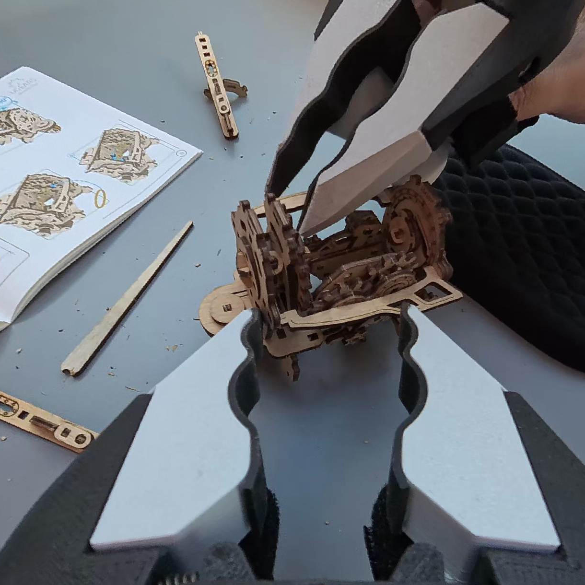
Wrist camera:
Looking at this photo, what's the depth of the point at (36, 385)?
about 18.1cm
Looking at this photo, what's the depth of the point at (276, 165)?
about 18.4cm
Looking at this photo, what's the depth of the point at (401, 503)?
about 6.5cm
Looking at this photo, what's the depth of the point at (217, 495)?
about 6.7cm
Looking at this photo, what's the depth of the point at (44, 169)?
about 25.3cm
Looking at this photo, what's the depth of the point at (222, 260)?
about 22.8cm
